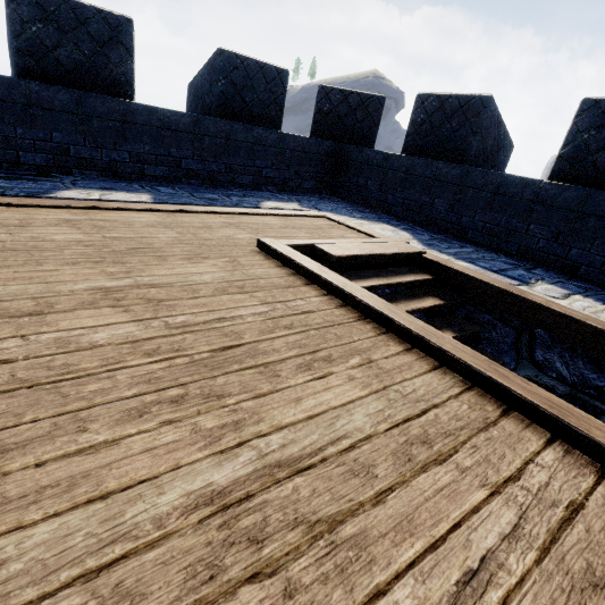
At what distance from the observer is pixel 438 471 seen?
4.15 feet

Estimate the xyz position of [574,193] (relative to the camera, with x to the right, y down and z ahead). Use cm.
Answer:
(326, -130, 442)

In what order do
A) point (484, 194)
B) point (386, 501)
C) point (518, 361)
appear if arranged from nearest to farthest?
point (386, 501) → point (518, 361) → point (484, 194)

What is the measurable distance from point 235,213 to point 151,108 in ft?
7.34

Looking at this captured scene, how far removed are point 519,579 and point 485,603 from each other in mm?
158

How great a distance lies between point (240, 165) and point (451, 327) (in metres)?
4.52

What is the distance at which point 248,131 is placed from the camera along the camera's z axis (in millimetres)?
6102

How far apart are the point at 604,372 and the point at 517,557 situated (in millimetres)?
2952

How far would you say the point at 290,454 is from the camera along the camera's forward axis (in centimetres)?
121

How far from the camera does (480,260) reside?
4.54 meters

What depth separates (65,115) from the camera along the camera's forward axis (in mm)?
4608

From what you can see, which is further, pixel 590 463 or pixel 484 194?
pixel 484 194

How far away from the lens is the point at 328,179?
7555mm

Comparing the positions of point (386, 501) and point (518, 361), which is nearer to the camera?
point (386, 501)

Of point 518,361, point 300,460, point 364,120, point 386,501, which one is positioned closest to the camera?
point 386,501

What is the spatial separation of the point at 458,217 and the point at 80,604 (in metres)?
5.94

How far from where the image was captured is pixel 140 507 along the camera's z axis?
955mm

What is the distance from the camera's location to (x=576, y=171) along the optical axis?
15.1ft

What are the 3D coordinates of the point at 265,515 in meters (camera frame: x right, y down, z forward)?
(-0.10, 0.59, 1.00)

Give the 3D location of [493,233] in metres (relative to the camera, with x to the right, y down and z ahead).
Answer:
(2.70, -0.98, 5.21)

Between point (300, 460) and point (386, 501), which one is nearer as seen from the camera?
point (386, 501)

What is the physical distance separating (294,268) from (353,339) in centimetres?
104

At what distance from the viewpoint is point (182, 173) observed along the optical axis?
5.76 metres
